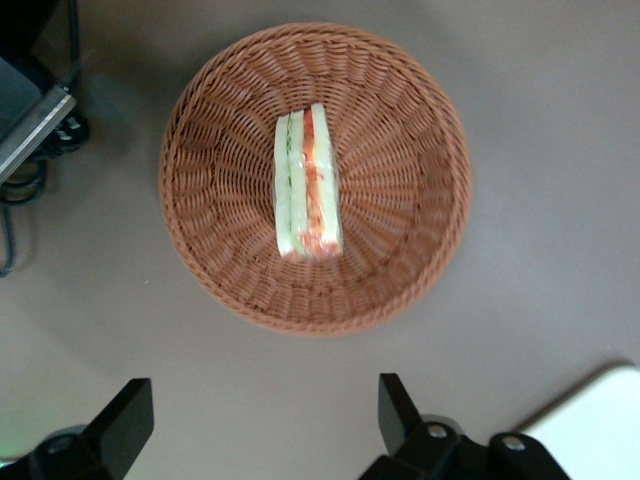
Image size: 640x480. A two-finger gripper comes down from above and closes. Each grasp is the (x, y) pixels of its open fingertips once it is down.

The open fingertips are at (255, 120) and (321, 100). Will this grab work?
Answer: No

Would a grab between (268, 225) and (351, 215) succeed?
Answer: Yes

